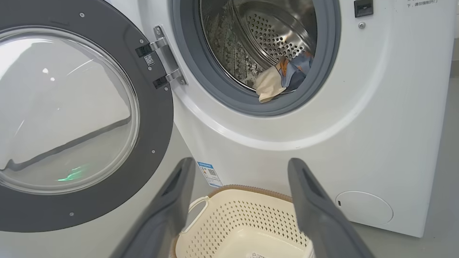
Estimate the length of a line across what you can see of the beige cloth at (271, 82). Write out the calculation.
Actual span ≈ 6.4 cm
Edges: (256, 92), (280, 77)
Span in the image = √((280 - 256)² + (92 - 77)²) = 28 px
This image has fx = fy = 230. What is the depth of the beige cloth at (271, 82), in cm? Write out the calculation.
Distance = focal length × actual span / span in the image = 230 × 6.4 / 28 = 52.6 cm
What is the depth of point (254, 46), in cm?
67.1
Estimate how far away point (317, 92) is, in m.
0.387
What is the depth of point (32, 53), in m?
0.339
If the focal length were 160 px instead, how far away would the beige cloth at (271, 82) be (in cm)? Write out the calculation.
Distance = focal length × actual span / span in the image = 160 × 6.4 / 28 = 36.6 cm
